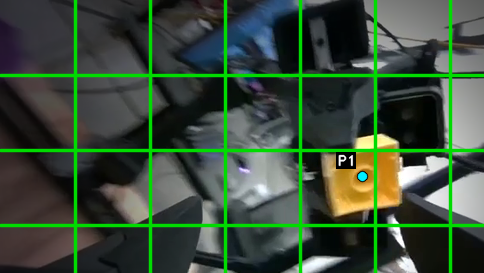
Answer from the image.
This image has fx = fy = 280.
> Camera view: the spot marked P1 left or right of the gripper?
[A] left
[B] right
B
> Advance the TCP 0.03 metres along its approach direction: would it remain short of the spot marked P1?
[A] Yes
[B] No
B
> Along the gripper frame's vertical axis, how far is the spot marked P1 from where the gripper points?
Up: 0.005 metres
